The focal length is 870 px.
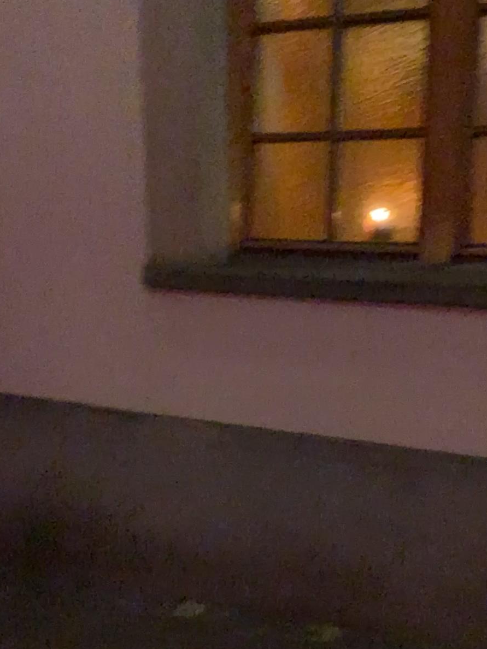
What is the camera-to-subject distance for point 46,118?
285cm

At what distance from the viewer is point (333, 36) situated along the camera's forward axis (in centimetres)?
260

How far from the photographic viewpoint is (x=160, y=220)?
106 inches

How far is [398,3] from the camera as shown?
2.49 meters

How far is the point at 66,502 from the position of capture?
2.99 meters

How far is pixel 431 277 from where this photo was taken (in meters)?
2.36

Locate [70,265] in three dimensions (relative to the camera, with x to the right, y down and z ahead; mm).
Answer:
(-567, -193, 2883)

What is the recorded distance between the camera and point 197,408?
2718 millimetres

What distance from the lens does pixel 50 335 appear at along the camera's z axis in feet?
9.74

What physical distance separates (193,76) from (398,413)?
1.18 m

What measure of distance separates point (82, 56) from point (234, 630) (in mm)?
1820

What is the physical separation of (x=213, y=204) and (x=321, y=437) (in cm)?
80

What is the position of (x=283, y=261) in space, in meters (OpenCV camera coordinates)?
(0.12, -0.19, 2.62)

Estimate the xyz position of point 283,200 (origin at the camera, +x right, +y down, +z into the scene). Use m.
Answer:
(0.13, -0.39, 2.72)

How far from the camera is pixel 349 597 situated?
2515 millimetres

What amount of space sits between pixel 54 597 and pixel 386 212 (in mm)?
1645
